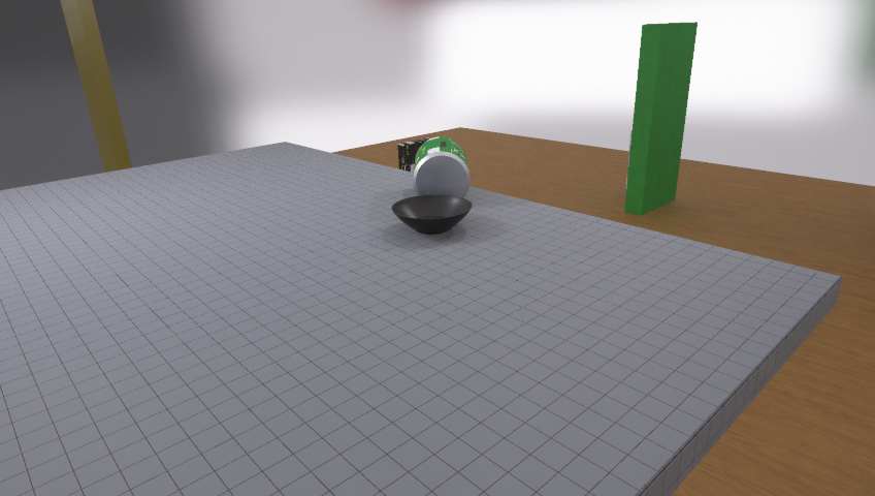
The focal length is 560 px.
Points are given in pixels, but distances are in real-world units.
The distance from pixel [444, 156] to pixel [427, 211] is 0.075 metres.
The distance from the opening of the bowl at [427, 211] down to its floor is 0.021 metres.
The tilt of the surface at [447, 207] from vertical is 44 deg.
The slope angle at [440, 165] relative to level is 90 deg.
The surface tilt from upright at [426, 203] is 40 deg.
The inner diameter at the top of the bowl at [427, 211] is 0.091 metres.
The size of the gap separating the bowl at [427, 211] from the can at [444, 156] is 0.028 metres.
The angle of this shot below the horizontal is 22 deg.
